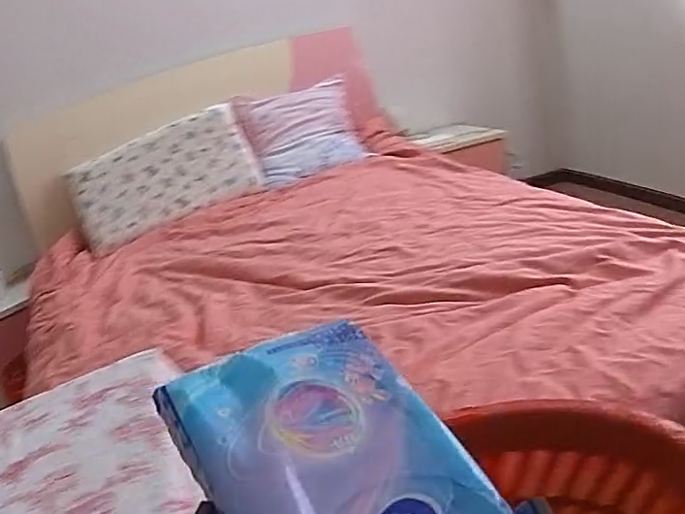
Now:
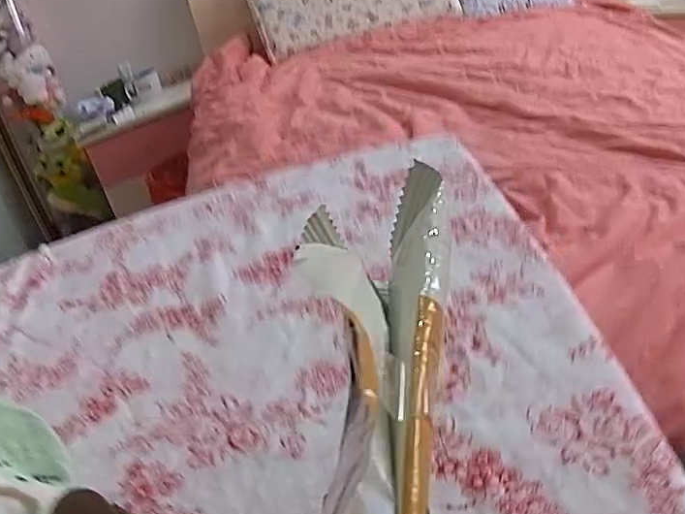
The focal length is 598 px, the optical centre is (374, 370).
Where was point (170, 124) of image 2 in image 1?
[13, 324]
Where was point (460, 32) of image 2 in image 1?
[261, 206]
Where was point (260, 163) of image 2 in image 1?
[78, 363]
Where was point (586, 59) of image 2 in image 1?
[368, 214]
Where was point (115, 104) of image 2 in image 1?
out of view
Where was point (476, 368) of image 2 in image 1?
out of view
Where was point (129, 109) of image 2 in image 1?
out of view
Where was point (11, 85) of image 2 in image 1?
out of view
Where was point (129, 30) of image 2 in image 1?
out of view
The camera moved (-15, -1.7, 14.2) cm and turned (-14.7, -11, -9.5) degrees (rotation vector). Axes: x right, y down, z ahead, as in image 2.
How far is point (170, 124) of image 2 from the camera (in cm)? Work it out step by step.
In image 1: (13, 324)
Lens distortion: too large to triangulate
Depth by eye ≈ 172.0 cm
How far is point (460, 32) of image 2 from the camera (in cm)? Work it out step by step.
In image 1: (261, 206)
Lens distortion: too large to triangulate
Depth by eye ≈ 159.7 cm
